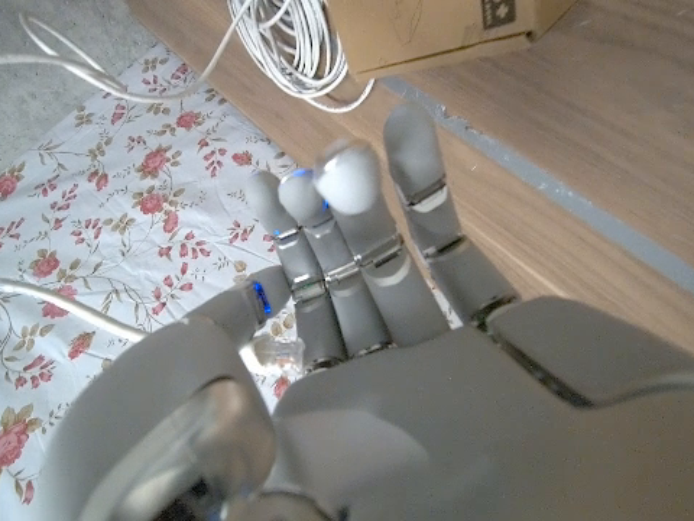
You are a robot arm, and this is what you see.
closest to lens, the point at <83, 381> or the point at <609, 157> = point at <609, 157>
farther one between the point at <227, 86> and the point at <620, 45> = point at <227, 86>
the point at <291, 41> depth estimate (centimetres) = 41.4
